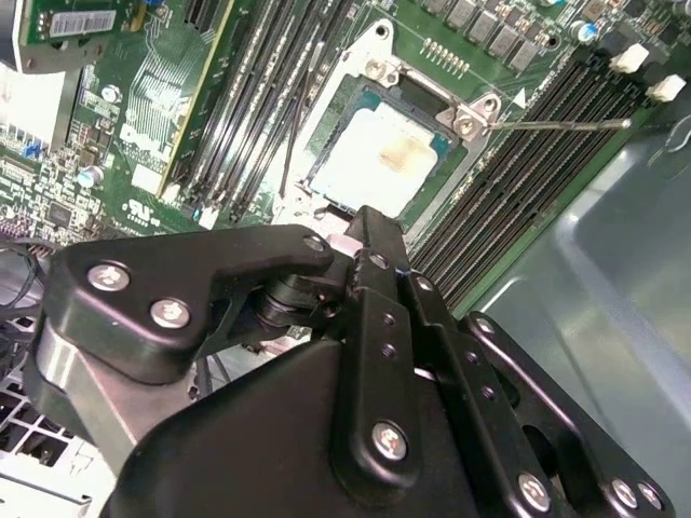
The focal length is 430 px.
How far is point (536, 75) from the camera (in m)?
0.18
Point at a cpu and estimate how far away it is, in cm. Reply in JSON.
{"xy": [378, 162], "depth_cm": 19.5}
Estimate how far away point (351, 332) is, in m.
0.09
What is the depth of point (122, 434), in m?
0.06
